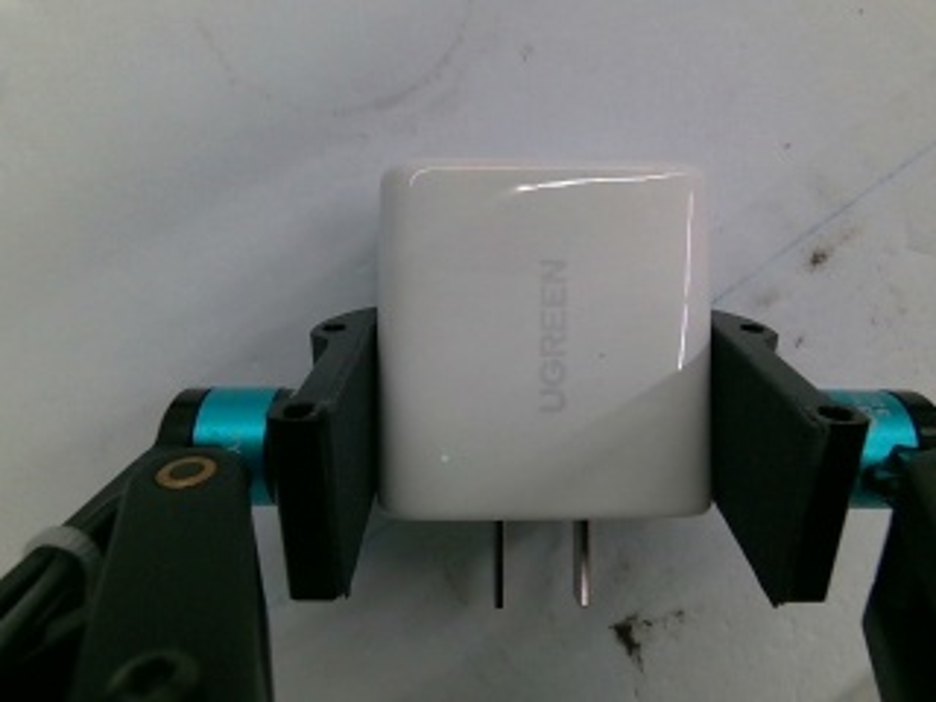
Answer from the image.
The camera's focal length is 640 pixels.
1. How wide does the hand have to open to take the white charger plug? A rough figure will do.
4 cm
